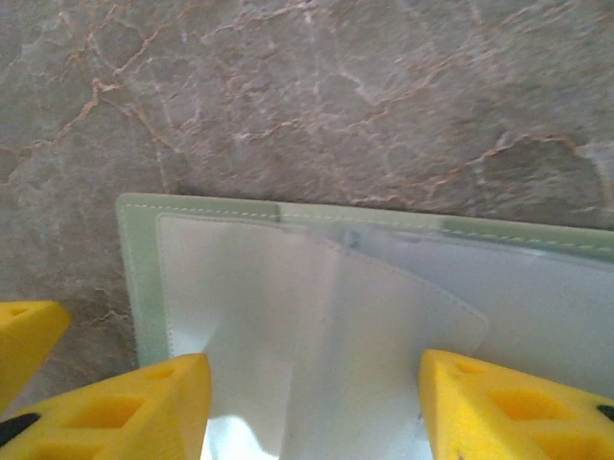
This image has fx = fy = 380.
Looking at the spot at pixel (58, 408) and the pale sheet @ (385, 325), the camera sits closer to the spot at pixel (58, 408).
Between the spot at pixel (370, 425) and the spot at pixel (170, 305), the one that comes first in depth is the spot at pixel (370, 425).
Looking through the camera, the spot at pixel (599, 55) is about 71 millimeters away.
distance from the spot at pixel (416, 445) to the pale sheet @ (385, 325) is roughly 35 millimeters
The distance from the camera to the spot at pixel (479, 69) is 80 millimeters.
